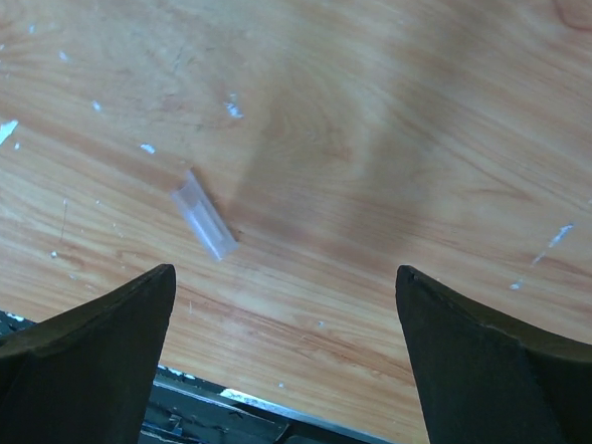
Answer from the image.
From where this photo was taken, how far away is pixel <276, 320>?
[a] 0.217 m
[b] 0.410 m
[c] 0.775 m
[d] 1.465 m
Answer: a
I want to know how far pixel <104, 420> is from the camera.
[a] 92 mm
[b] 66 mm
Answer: a
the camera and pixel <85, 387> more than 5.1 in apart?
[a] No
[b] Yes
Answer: a
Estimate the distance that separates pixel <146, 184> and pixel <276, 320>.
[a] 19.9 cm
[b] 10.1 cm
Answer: b
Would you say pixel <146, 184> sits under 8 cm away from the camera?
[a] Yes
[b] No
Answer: b
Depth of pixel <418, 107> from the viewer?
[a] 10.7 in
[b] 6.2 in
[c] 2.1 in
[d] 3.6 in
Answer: b
